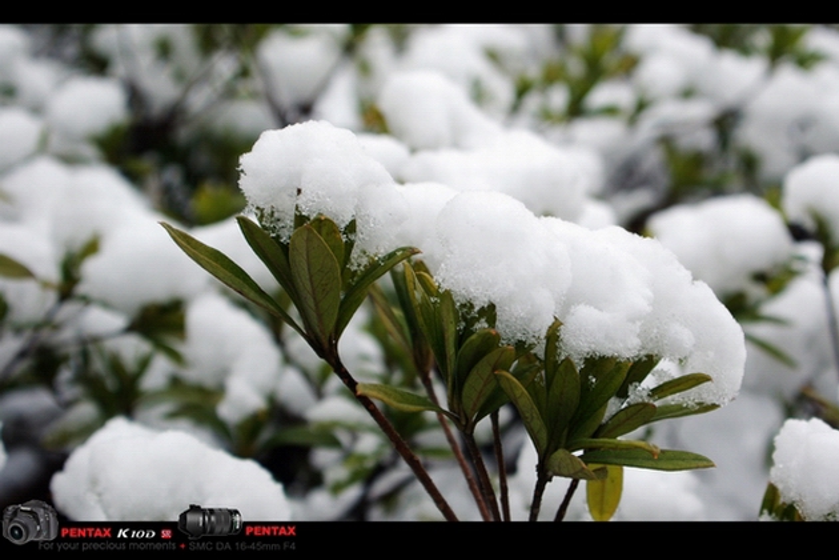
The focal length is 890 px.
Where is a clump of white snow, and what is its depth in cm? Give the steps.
Location: (160, 479)
Edge pixels: (56, 474), (282, 490)
Apparent size = √((282 − 56)² + (490 − 474)²) = 227 px
True size ≈ 9.7 cm
Distance from the camera = focal length × true size ÷ apparent size = 890 × 9.7 ÷ 227 = 38.0 cm
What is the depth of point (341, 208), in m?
0.300
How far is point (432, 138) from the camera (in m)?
0.509
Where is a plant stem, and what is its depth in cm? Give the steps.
Location: (390, 434)
Edge pixels: (326, 350), (456, 520)
Apparent size = √((456 − 326)² + (520 − 350)²) = 214 px
True size ≈ 7.5 cm
Distance from the camera = focal length × true size ÷ apparent size = 890 × 7.5 ÷ 214 = 31.2 cm
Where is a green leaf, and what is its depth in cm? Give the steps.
Location: (228, 274)
Edge pixels: (161, 222), (304, 332)
Apparent size = √((304 − 161)² + (332 − 222)²) = 180 px
True size ≈ 6.1 cm
Distance from the camera = focal length × true size ÷ apparent size = 890 × 6.1 ÷ 180 = 30.2 cm
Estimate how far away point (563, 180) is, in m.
0.454
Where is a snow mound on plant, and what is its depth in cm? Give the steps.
Location: (508, 258)
Edge pixels: (248, 154), (743, 354)
Apparent size = √((743 − 248)² + (354 − 154)²) = 534 px
True size ≈ 18.3 cm
Distance from the camera = focal length × true size ÷ apparent size = 890 × 18.3 ÷ 534 = 30.5 cm
